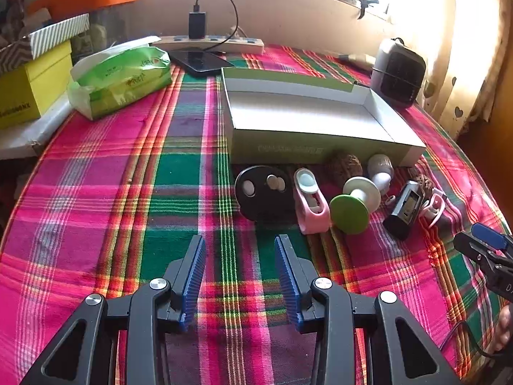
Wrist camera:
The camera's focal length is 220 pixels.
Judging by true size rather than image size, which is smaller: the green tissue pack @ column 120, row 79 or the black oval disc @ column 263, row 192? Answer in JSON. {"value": "black oval disc"}
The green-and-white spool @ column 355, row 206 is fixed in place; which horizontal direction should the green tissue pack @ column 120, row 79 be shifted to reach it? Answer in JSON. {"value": "right"}
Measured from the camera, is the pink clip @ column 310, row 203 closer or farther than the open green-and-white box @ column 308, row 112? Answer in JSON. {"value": "closer"}
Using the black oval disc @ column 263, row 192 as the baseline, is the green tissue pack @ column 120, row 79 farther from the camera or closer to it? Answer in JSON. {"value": "farther"}
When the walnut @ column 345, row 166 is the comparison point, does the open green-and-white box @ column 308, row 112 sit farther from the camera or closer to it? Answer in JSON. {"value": "farther"}
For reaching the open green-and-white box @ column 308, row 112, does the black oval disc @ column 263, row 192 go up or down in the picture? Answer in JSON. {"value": "up"}
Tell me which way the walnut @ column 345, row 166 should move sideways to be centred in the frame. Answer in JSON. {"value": "left"}
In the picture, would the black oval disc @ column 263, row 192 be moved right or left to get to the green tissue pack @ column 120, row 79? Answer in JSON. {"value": "left"}
